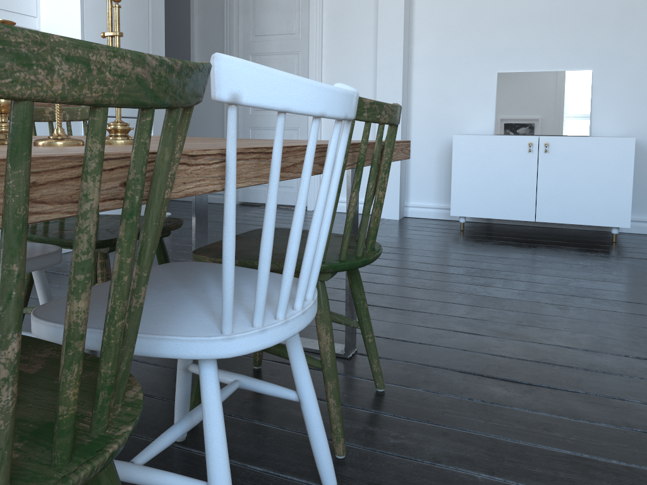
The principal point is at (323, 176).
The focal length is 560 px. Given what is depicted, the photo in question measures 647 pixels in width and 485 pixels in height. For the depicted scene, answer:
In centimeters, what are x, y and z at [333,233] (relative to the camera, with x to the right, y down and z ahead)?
(3, 17, 164)

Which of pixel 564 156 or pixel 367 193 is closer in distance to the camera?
pixel 367 193

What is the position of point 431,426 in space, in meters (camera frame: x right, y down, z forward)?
(0.27, 0.64, 1.41)

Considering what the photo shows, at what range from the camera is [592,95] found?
14.1ft

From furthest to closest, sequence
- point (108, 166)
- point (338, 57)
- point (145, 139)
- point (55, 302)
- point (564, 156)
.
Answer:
point (338, 57) → point (564, 156) → point (55, 302) → point (108, 166) → point (145, 139)

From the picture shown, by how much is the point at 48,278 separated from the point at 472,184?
2.86 m

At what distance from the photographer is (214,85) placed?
721 mm

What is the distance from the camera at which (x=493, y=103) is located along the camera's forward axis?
4.57 m

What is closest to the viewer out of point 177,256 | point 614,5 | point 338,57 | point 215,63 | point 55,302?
point 215,63

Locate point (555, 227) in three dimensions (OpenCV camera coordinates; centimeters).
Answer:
(184, 40, 443)

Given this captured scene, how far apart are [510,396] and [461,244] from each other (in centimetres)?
221

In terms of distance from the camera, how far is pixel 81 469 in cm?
49

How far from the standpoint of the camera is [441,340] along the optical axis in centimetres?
200

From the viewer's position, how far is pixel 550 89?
4375 mm

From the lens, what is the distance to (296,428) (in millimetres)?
1394

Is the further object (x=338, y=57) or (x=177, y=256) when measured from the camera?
(x=338, y=57)

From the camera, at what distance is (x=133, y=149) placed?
52cm

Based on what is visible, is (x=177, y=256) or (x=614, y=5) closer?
(x=177, y=256)

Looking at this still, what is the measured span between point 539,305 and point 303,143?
1.72 m

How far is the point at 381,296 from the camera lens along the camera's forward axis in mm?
2528

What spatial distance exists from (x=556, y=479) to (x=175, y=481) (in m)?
0.83

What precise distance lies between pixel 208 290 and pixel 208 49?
483 cm

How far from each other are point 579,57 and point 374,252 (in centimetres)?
362
